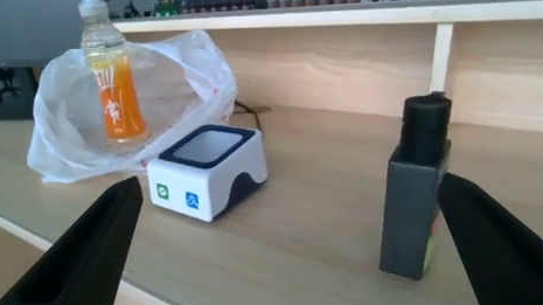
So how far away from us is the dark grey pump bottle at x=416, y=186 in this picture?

0.269 m

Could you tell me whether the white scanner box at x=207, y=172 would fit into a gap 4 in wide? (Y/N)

N

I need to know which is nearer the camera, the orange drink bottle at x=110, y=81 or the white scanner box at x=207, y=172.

the white scanner box

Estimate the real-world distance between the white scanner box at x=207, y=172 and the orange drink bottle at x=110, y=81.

0.329 m

